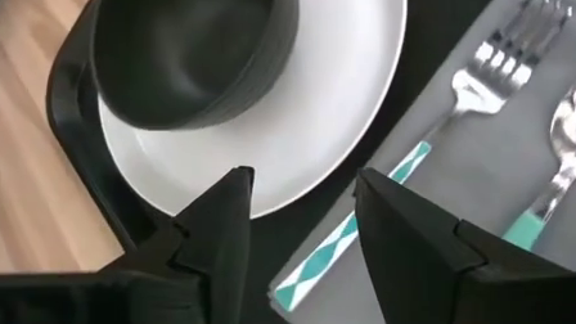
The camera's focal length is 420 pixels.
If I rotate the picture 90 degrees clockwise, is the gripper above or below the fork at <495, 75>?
above
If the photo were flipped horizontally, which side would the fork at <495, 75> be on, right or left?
left
